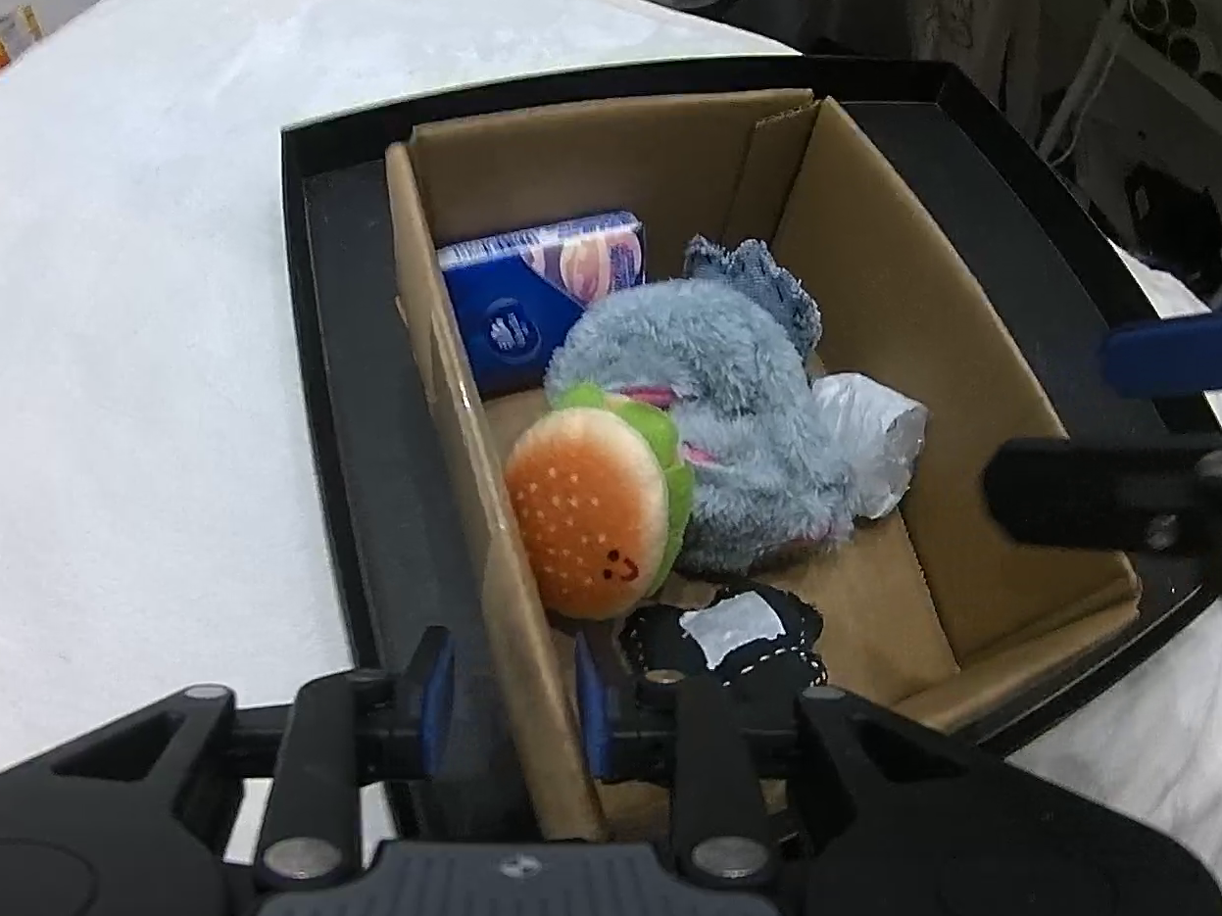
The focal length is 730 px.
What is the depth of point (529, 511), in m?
0.185
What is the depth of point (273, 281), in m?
0.309
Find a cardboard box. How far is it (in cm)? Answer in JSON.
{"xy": [948, 619], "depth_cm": 22.0}
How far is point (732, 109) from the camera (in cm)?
22.0
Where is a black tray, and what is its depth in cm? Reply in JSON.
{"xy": [1051, 274], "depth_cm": 31.8}
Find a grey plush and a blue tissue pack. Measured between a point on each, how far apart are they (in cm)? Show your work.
Grey plush: pixel (698, 349), depth ≈ 20.0 cm
Blue tissue pack: pixel (517, 287), depth ≈ 23.6 cm
Difference across the image ≈ 5.7 cm
Depth difference = 23.6 − 20.0 = 3.6 cm
Total distance = √(difference across the image² + depth difference²) = √(5.7² + 3.6²) = 6.7 cm
